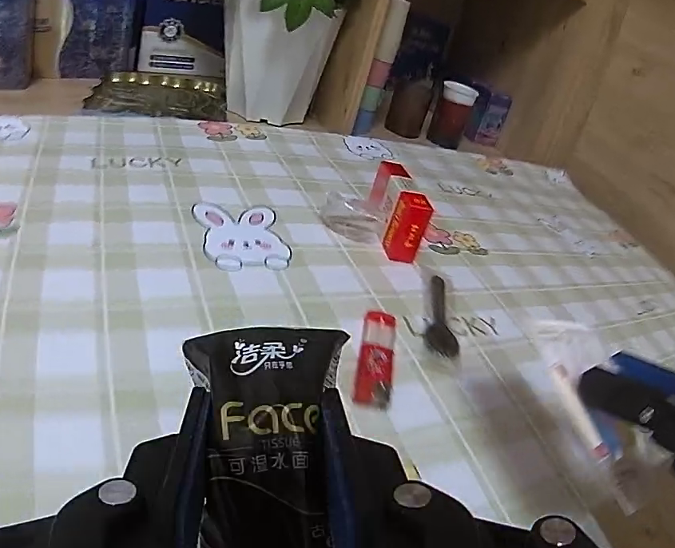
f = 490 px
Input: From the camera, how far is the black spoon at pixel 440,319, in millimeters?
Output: Estimated at 377 mm.
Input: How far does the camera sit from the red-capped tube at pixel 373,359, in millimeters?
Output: About 306 mm.
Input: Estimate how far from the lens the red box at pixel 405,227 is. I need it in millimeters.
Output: 413 mm.
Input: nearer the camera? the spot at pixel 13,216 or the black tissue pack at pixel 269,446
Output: The black tissue pack at pixel 269,446.
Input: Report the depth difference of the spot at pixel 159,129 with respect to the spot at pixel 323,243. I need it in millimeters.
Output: It's 99 mm farther away.
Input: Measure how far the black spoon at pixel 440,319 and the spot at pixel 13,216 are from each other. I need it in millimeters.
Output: Best guess: 346 mm.
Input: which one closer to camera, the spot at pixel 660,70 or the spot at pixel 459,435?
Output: The spot at pixel 459,435, it seems.
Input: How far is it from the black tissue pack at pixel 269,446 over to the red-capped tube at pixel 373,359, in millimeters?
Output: roughly 204 mm
